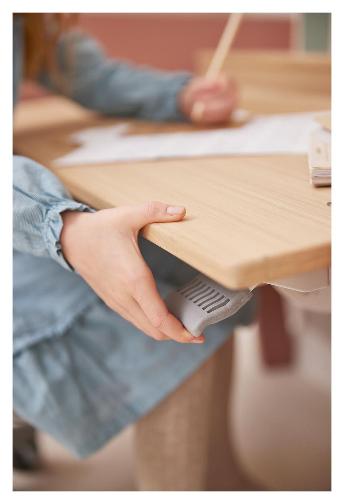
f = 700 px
| the grey plastic lever at <205, 303> grip opening | 2.2 inches. |
| the grey plastic lever at <205, 303> observed depth | 26.2 inches. |
